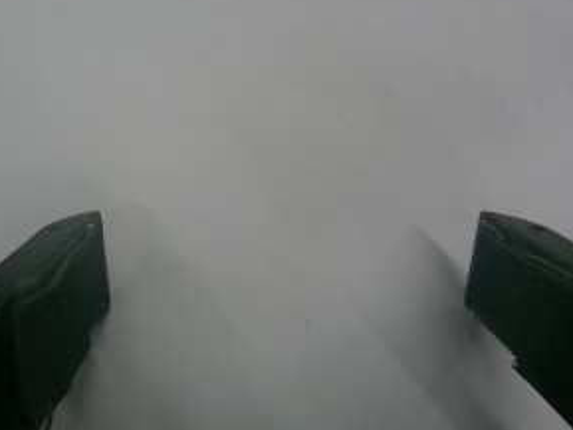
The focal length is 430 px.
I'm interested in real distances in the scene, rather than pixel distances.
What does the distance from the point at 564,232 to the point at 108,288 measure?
0.122 metres

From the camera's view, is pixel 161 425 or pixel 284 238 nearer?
pixel 161 425

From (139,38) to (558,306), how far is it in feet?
0.441

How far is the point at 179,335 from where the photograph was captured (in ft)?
0.337

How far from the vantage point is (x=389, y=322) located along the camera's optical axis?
0.109 meters

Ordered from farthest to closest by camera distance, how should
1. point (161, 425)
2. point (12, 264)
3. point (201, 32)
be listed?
1. point (201, 32)
2. point (161, 425)
3. point (12, 264)

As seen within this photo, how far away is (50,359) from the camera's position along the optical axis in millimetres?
65

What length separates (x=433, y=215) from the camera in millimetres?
122

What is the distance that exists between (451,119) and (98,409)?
4.91 inches

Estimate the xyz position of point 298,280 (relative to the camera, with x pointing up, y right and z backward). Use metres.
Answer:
(-0.017, 0.003, -0.111)

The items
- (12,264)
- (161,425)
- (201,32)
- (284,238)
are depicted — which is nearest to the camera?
(12,264)

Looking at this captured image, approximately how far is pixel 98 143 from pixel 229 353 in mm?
70

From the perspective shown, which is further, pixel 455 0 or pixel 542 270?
pixel 455 0

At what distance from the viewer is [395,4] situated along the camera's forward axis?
154mm

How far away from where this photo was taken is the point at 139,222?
11.3 cm

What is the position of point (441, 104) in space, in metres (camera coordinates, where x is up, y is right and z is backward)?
(0.034, 0.047, -0.137)

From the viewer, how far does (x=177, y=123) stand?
0.414 ft

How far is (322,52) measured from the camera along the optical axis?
0.142 m

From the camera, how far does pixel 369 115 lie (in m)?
0.133

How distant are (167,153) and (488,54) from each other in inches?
4.33

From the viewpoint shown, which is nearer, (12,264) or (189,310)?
(12,264)

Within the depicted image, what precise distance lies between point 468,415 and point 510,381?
1.3 centimetres

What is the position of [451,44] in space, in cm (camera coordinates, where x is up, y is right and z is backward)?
(5.7, 5.5, -14.8)
